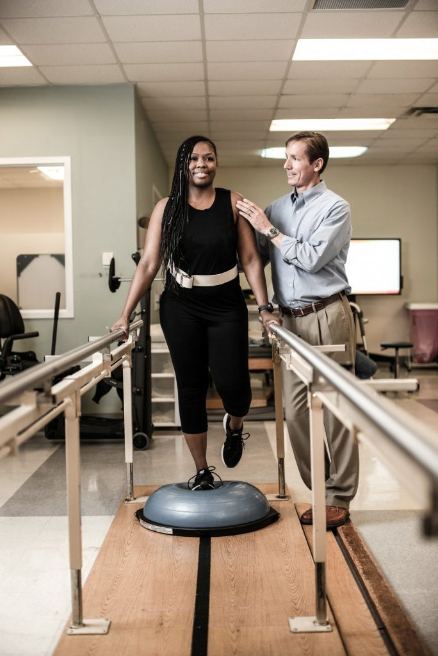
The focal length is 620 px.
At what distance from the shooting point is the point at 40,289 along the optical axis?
5172mm

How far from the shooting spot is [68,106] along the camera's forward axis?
16.1 feet

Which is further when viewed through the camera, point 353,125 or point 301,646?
point 353,125

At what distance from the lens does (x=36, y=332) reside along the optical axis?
14.8ft

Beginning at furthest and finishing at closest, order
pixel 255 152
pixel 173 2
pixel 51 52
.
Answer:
pixel 255 152, pixel 51 52, pixel 173 2

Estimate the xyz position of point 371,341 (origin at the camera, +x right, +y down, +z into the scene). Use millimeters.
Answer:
(2121, 191, 8570)

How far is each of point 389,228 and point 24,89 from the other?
5342 millimetres

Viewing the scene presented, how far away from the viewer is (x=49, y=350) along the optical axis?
4980mm

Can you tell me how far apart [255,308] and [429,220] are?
13.4ft

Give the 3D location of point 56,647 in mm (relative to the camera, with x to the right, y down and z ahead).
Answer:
(-416, 817, 1576)

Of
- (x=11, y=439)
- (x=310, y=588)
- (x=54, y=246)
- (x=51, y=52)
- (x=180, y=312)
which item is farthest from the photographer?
(x=54, y=246)

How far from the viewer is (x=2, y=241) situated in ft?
18.0

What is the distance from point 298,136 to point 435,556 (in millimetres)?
1664

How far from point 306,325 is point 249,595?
1.04 metres

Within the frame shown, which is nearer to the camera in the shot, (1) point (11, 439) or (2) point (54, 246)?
(1) point (11, 439)

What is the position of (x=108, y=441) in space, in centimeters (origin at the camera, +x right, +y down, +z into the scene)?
(-77, 79, 430)

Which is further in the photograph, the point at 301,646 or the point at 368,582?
the point at 368,582

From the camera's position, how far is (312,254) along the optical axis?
2312 mm

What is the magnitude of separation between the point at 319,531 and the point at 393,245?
7.27 metres

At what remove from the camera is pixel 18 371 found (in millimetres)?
3984

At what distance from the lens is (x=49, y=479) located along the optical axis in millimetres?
3377

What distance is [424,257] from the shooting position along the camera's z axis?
28.0ft

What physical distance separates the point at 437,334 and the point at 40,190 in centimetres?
537
